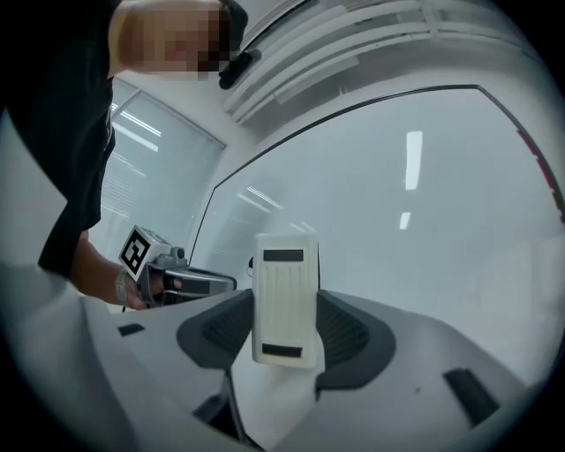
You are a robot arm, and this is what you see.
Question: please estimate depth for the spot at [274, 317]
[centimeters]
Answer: ~8.7 cm

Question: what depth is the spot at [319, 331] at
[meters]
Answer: ~0.078 m

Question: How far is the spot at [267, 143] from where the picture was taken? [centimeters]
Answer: ~131.7 cm

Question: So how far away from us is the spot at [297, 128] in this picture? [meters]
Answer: ~1.027 m

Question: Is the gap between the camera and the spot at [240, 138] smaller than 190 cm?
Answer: Yes

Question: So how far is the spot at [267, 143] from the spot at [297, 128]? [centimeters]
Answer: ~41.3 cm

